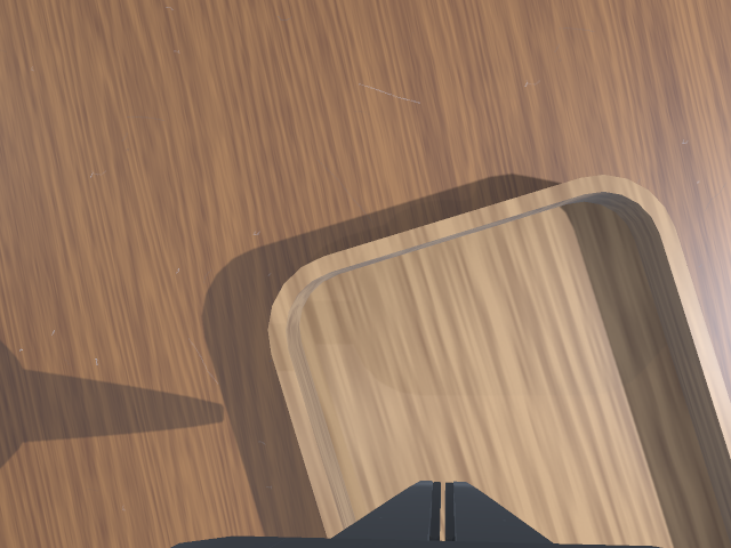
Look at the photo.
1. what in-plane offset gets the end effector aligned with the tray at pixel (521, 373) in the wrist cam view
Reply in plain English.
Correction is 1.1 in to the right and 0.7 in up.
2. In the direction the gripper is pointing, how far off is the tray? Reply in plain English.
Something like 2.8 in.
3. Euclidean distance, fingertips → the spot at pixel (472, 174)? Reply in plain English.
That's about 4.7 in.
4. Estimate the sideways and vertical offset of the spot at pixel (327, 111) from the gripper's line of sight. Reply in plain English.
Slide 1.7 in to the left and 4.5 in up.
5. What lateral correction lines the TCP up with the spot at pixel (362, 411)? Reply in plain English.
Roughly 1.2 in to the left for the spot at pixel (362, 411).
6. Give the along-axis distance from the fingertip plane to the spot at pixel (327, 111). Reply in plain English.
The spot at pixel (327, 111) is 2.9 in ahead.
